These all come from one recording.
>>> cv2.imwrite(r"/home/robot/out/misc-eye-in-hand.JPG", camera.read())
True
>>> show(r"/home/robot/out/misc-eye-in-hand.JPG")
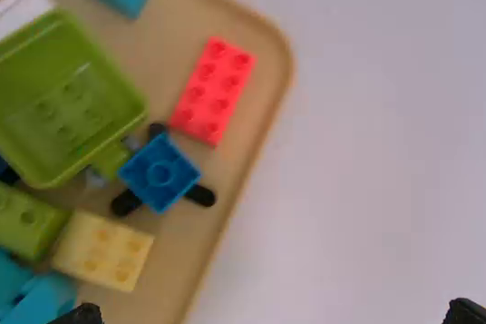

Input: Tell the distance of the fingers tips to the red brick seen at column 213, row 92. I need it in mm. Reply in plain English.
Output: I'd put it at 157mm.
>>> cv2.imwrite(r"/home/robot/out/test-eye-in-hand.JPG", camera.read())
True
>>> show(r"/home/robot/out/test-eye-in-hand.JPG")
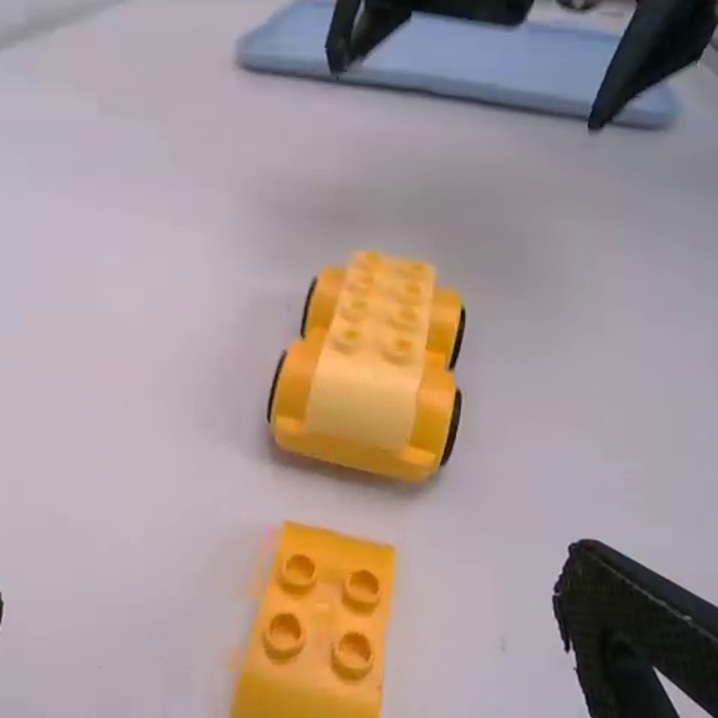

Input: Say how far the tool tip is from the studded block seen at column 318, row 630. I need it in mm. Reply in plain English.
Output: It's 52mm.
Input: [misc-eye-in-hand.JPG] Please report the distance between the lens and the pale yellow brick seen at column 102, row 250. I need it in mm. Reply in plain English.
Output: About 185mm from the camera.
